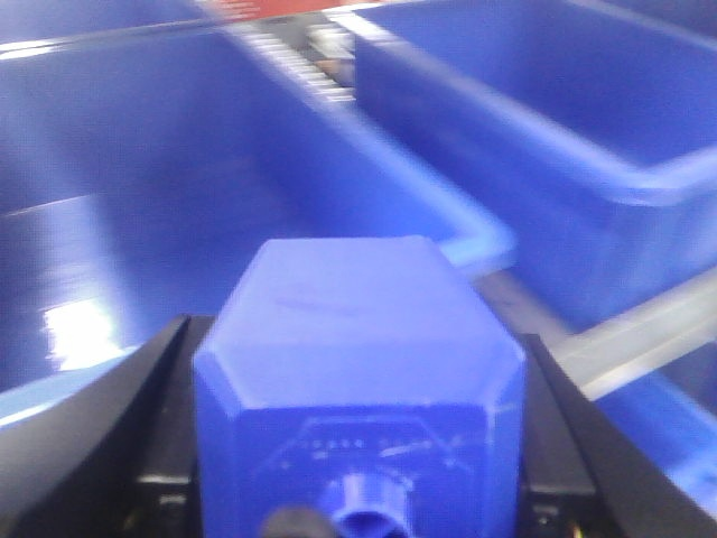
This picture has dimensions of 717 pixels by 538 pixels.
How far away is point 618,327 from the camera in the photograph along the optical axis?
469 mm

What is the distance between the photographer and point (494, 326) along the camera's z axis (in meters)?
0.082

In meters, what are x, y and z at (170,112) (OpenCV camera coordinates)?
(-0.195, -0.147, 0.614)

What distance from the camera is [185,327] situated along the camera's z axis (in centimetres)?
11.0

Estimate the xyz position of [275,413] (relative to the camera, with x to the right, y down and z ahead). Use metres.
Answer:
(-0.009, 0.020, 0.067)

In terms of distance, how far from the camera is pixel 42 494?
0.059 meters

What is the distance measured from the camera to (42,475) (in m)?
0.063

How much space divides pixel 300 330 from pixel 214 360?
1.3 centimetres

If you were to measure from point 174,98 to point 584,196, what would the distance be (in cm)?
43.6

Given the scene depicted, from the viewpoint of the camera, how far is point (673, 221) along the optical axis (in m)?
0.407

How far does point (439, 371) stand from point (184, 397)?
0.045 metres

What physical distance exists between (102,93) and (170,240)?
17.1cm

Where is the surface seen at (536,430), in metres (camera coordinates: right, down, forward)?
(0.028, 0.028, 0.083)

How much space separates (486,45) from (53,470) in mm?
822

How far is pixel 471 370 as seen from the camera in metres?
0.072

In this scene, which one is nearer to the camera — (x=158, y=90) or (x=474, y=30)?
(x=158, y=90)

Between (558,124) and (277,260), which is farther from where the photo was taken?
(558,124)

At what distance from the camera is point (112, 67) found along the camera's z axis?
22.56 inches

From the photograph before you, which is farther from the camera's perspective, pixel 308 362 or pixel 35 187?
pixel 35 187

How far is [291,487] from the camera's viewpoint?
7.1 centimetres

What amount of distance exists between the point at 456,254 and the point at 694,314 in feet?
0.992

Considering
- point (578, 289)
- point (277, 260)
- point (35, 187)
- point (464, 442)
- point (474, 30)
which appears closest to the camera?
point (464, 442)

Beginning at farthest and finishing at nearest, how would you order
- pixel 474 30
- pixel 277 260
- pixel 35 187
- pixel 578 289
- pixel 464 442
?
1. pixel 474 30
2. pixel 35 187
3. pixel 578 289
4. pixel 277 260
5. pixel 464 442
